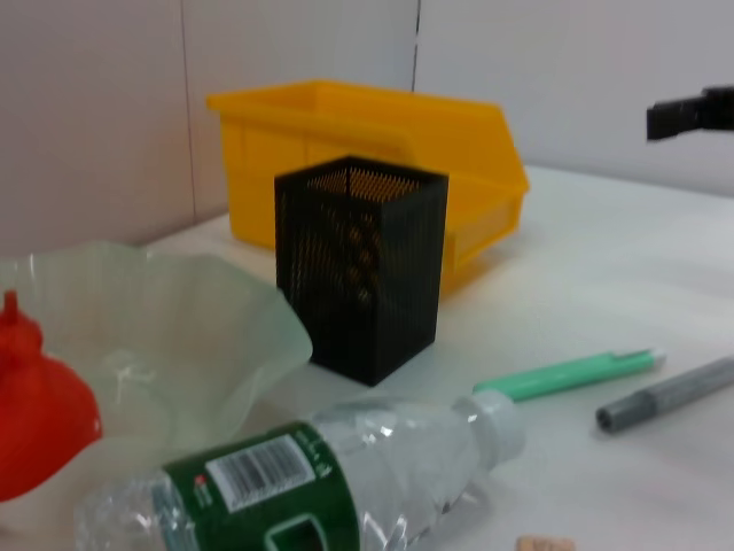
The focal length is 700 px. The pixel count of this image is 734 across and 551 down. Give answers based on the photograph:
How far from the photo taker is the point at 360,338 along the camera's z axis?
0.38 meters

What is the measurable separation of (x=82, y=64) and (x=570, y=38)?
0.55m

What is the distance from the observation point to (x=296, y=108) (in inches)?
24.07

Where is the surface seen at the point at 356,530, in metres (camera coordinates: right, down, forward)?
(-0.001, 0.085, 0.237)

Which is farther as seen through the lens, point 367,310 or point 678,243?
point 678,243

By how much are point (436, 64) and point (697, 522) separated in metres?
0.69

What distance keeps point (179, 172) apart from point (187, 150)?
2.0 centimetres

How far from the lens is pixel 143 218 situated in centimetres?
57.8

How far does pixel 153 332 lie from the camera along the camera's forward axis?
0.41 m

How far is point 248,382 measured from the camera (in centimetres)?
29.1

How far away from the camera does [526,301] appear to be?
0.50 metres

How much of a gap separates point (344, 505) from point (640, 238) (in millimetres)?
487

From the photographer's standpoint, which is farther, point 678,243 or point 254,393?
point 678,243

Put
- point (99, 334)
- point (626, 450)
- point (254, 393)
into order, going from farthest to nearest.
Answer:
point (99, 334) > point (626, 450) > point (254, 393)

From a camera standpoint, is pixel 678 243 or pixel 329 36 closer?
pixel 678 243

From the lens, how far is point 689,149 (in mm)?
789

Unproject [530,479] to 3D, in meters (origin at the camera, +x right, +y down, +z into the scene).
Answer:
(0.078, 0.092, 0.323)

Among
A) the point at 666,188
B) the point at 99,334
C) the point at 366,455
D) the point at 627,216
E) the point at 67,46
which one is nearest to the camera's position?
the point at 366,455

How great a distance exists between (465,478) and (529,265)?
0.31 metres

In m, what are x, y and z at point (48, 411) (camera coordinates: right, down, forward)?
(-0.127, 0.055, 0.290)

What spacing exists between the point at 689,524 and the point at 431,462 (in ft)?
0.40

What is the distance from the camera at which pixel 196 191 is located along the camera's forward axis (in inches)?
24.52

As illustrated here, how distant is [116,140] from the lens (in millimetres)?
538
